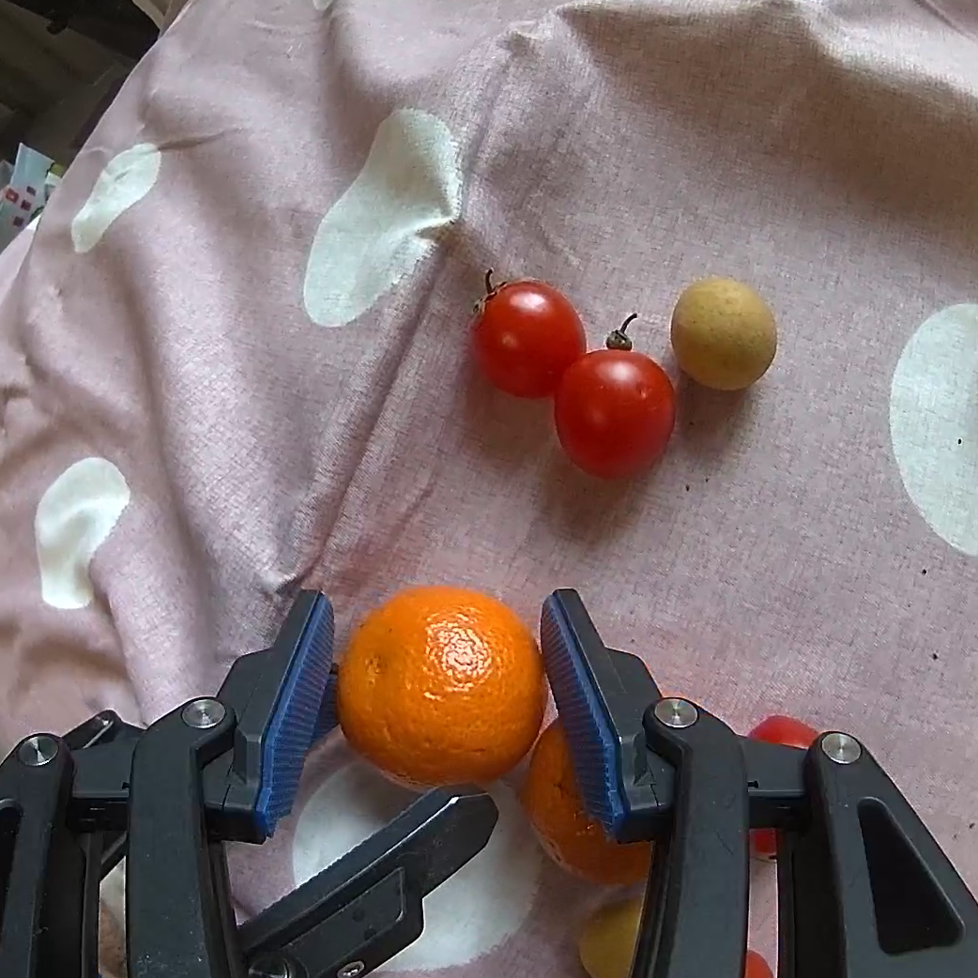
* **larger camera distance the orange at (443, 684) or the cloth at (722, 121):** The cloth.
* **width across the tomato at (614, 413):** 3 centimetres.
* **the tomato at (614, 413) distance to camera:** 12 centimetres.
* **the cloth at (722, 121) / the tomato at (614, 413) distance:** 10 centimetres.
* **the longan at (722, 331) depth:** 12 centimetres.
